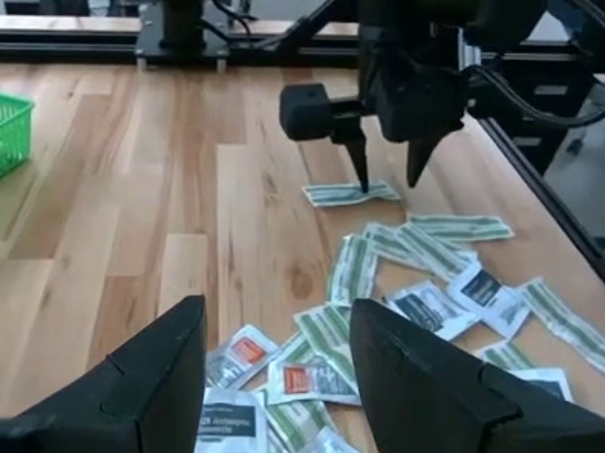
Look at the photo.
Operator: quick q: the surface at 55,192 farther from cam than the surface at 31,299?
A) Yes
B) No
Robot: A
Operator: How far back from the lens is the surface at 178,170?
A) 1.407 meters
B) 0.494 meters
C) 0.834 meters
Robot: B
Operator: Between the surface at 227,349 and the surface at 602,204, what's closest to the camera?
A) the surface at 602,204
B) the surface at 227,349
Robot: B
Operator: Tell me the distance between the surface at 31,299 and the surface at 62,256.
A) 0.015 meters
B) 0.048 meters
C) 0.027 meters
D) 0.084 meters
Robot: B
Operator: Measure the straight-line distance from the surface at 227,349 to the surface at 469,40.
A) 0.084 meters
B) 0.266 meters
C) 0.149 meters
Robot: B
Operator: Calculate the distance from the surface at 178,170 to the surface at 55,192.
A) 0.060 meters
B) 0.120 meters
Robot: B
Operator: Estimate the distance between the camera and the surface at 469,40.
A) 0.735 meters
B) 1.543 meters
C) 3.237 meters
D) 0.351 meters
Robot: D
